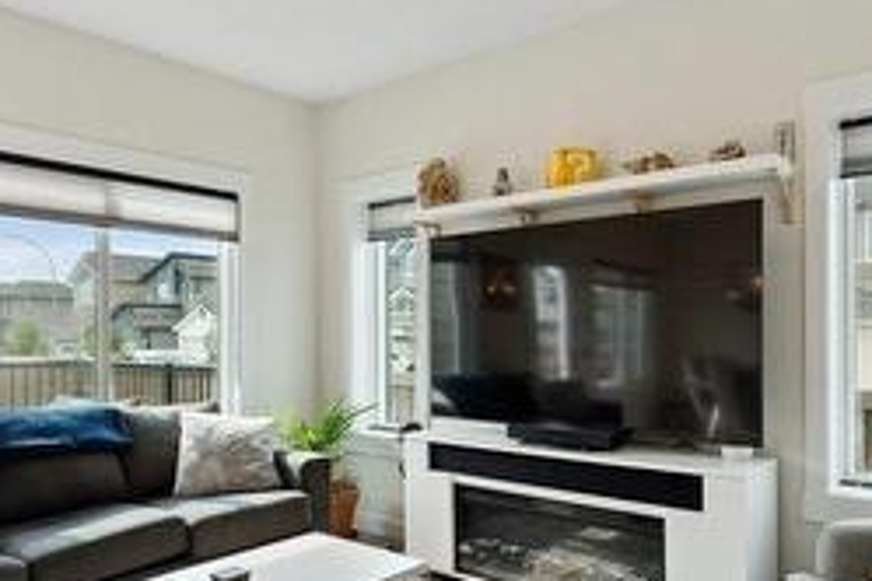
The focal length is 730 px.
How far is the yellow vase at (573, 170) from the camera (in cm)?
338.1
